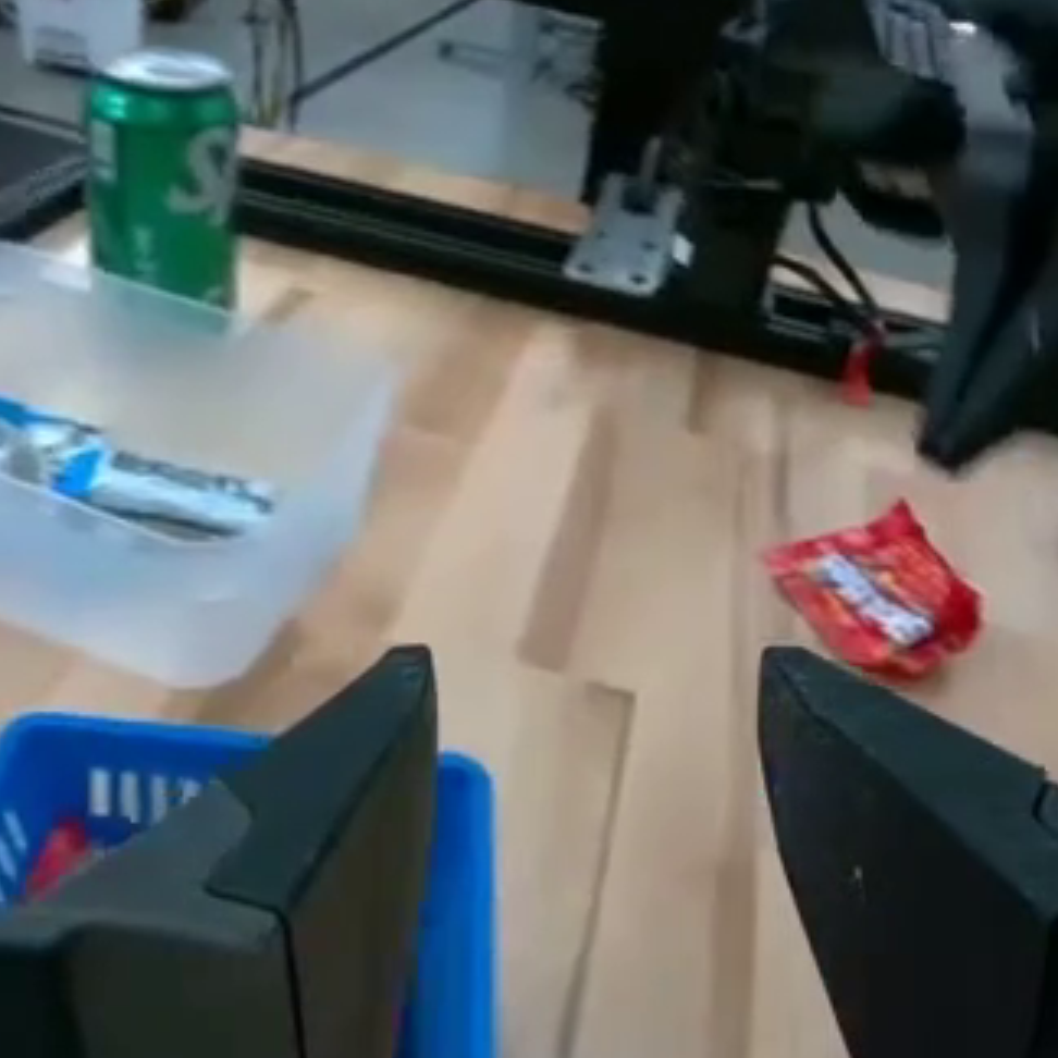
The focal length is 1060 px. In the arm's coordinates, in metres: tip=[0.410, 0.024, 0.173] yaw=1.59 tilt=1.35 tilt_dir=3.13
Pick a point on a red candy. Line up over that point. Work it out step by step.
Red candy: pixel (880, 592)
Where the gripper would land: below the image
Error right in the image ~ 0.164 m
Error up in the image ~ 0.252 m
Image right, in the arm's axes = (cos(yaw), sin(yaw)) = (cos(1.59), sin(1.59)) = (-0.019, 1.000)
Image up, in the arm's axes = (-sin(yaw), cos(yaw)) = (-1.000, -0.019)
Move = error right * image right + error up * image up = 0.164 * (-0.019, 1.000) + 0.252 * (-1.000, -0.019) = (-0.255, 0.159) m
Goal = tip + move = (0.410, 0.024) + (-0.255, 0.159) = (0.155, 0.183) m
Distance to move = sqrt((-0.255)**2 + 0.159**2) = 0.301 m
Lined up before moving (within 0.02 m)? 0.301 >= 0.02, so no
